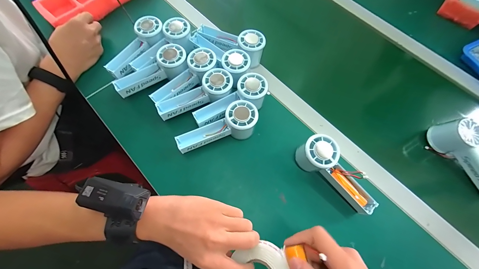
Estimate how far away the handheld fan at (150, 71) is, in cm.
42.3
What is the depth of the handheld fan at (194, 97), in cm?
40.2
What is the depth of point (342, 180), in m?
0.324
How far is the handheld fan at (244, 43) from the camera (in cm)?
45.3
